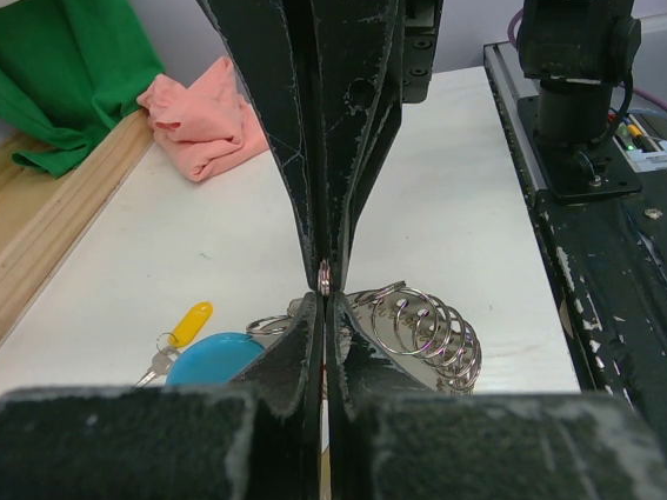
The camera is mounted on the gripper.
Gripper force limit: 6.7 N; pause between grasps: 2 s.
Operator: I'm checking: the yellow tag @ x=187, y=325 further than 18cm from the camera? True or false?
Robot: True
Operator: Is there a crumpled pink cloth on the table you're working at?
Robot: Yes, a crumpled pink cloth is lying on the table.
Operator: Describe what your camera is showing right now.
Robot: My dark gripper points down over a white table holding a metal object with wire coils, a blue round item, keys with a yellow tag, and crumpled pink and green cloths.
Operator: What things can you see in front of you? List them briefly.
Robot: Green cloth, pink cloth, keys with yellow tag, blue round object, metal coils, robot arm base.
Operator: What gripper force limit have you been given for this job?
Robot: My gripper force limit is 6.7 N.
